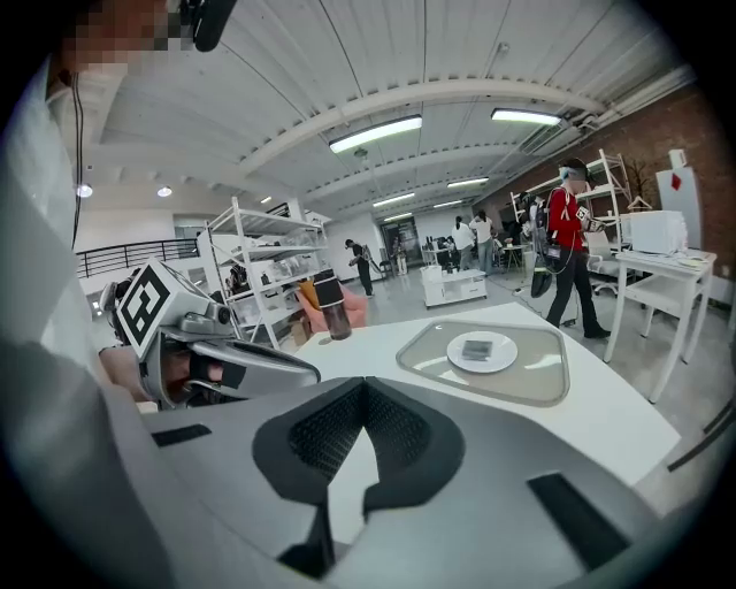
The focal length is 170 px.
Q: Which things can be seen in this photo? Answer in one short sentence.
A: There are grippers, a table, a tray, a plate, a dark cup-like container, shelves, ceiling lights and several people.
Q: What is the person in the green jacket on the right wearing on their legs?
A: The jacket is red; they wear dark trousers.
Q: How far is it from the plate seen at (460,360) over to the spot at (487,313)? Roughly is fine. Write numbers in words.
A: twenty-eight centimetres
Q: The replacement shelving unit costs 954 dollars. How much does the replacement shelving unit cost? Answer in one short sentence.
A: The replacement shelving unit costs 954 dollars.
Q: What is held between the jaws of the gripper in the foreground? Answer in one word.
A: Nothing
